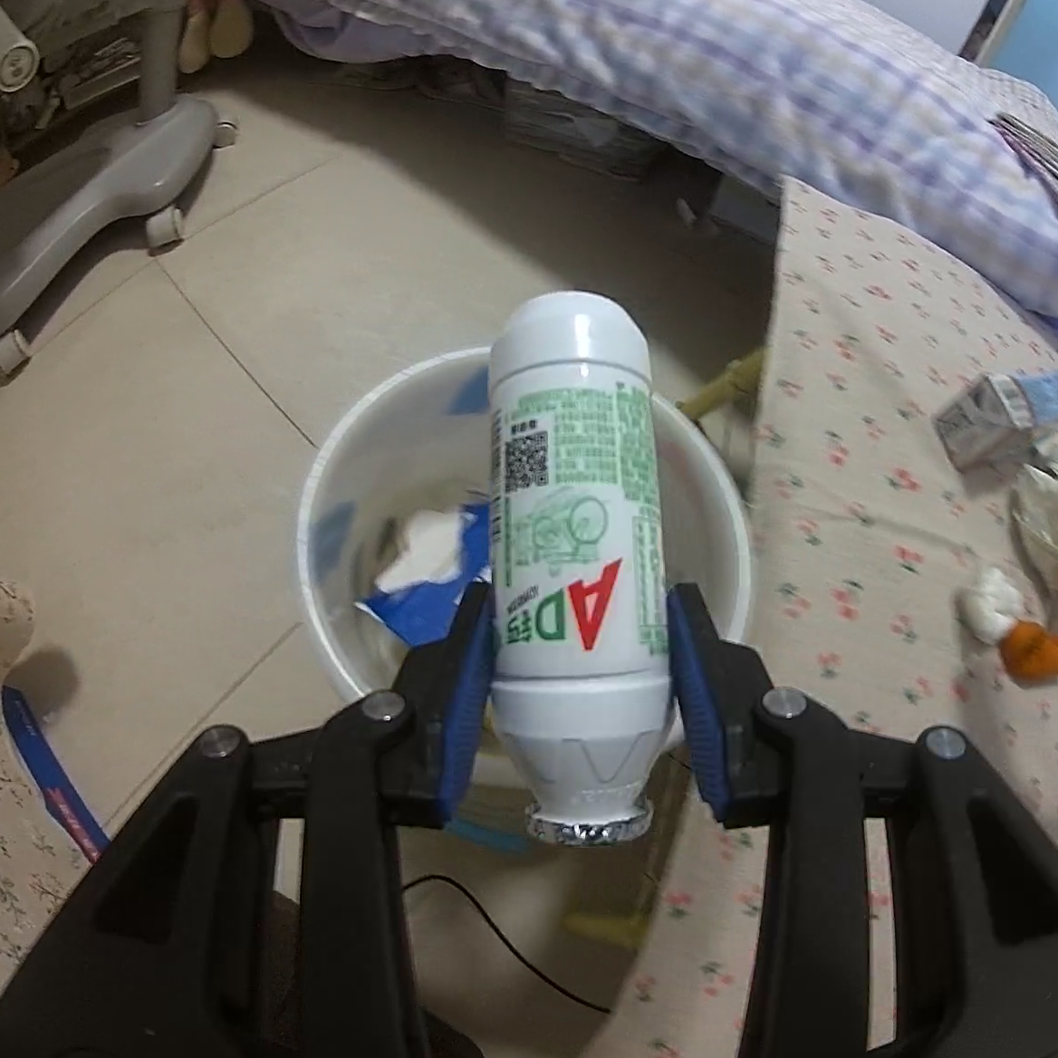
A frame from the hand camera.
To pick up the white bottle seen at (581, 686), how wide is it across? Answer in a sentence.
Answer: The width of the white bottle seen at (581, 686) is 3.2 cm.
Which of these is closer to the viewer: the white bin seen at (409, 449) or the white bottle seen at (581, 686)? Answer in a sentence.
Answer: Between the white bin seen at (409, 449) and the white bottle seen at (581, 686), the one that comes first in depth is the white bottle.
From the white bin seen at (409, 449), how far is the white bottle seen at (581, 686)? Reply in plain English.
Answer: Straight-line distance, the white bin seen at (409, 449) to the white bottle seen at (581, 686): 19.4 cm.
